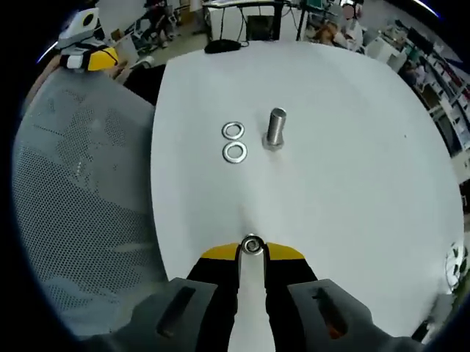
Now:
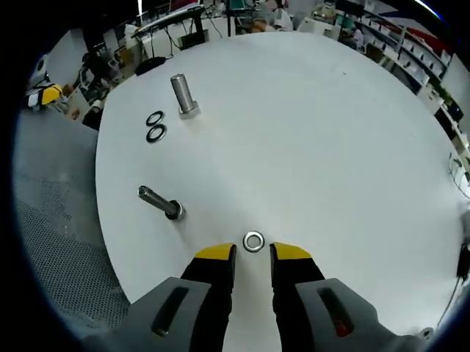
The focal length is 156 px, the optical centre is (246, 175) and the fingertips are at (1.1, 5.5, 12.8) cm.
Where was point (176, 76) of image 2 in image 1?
[278, 115]
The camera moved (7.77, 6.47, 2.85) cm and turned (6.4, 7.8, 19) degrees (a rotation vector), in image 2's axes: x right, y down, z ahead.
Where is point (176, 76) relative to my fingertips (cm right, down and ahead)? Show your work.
Match in image 1: (278, 115)
Lens distortion: too large to triangulate
Estimated depth ≈ 14.8 cm
Right of the camera ≈ -8.6 cm
Down from the camera ≈ -12.1 cm
From the fingertips = (right, down, depth) - fingertips = (-8.6, -12.1, 14.8) - (1.1, 5.5, 12.8) = (-9.7, -17.6, 2.0) cm
Between the fingers? no
